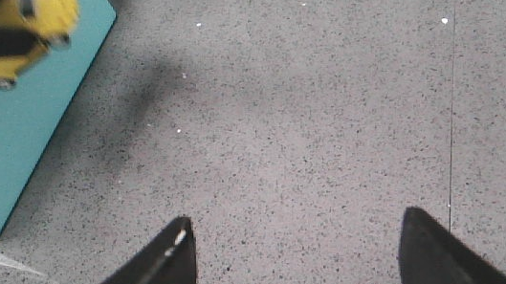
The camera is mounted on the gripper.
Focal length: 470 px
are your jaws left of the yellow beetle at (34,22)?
no
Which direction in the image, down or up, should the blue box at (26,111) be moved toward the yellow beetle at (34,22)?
up
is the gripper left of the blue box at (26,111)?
no
